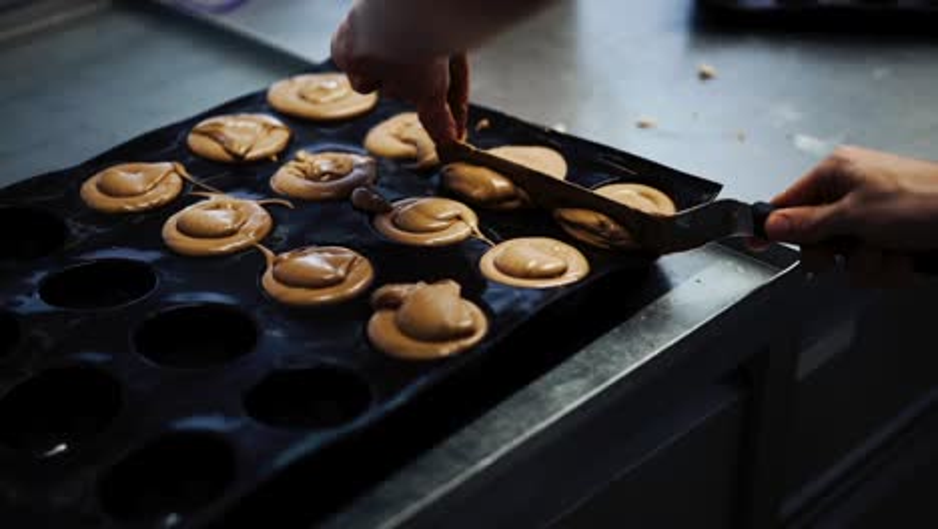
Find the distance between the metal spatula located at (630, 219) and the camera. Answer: 103.8 centimeters
